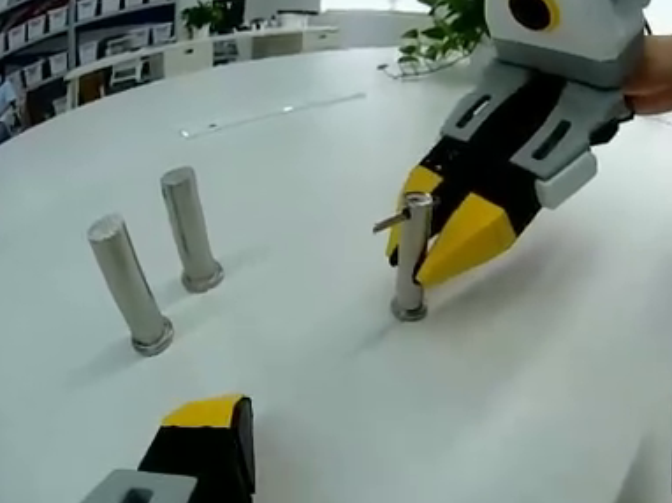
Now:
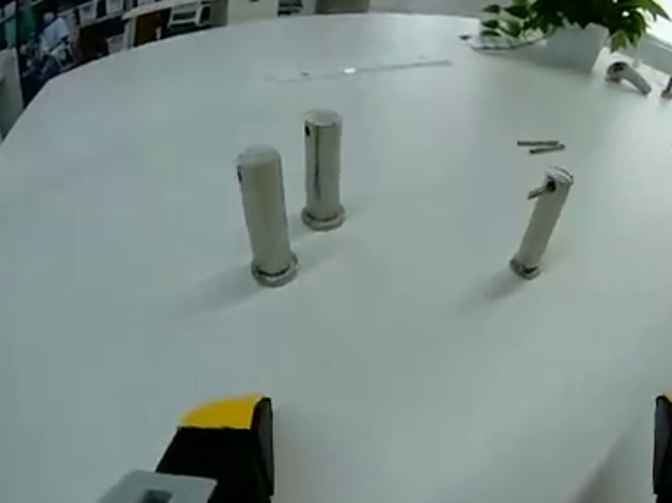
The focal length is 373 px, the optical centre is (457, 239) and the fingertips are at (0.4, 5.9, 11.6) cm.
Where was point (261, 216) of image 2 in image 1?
[125, 290]
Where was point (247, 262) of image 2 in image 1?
[128, 333]
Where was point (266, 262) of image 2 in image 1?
[139, 333]
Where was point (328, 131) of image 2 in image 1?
[180, 189]
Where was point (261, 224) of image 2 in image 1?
[127, 298]
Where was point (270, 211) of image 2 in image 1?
[132, 286]
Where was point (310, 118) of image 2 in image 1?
[165, 179]
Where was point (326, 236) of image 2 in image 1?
[205, 297]
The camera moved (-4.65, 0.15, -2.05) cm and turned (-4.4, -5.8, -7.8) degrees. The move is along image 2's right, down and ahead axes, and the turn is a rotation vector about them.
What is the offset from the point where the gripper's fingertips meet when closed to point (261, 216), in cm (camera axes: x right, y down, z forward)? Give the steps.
In image 1: (125, 290)
Lens distortion: too large to triangulate
Depth ≈ 14.4 cm
Right of the camera ≈ -8.4 cm
Down from the camera ≈ -1.0 cm
From the fingertips = (right, down, depth) - fingertips = (-8.4, -1.0, 14.4) - (0.4, 5.9, 11.6) = (-8.8, -6.9, 2.8) cm
Is that point where the fingertips would close? no
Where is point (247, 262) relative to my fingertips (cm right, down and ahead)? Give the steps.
In image 1: (128, 333)
Lens distortion: too large to triangulate
Depth ≈ 17.2 cm
Right of the camera ≈ -10.9 cm
Down from the camera ≈ 1.2 cm
From the fingertips = (right, down, depth) - fingertips = (-10.9, 1.2, 17.2) - (0.4, 5.9, 11.6) = (-11.3, -4.7, 5.6) cm
Is that point where the fingertips would close? no
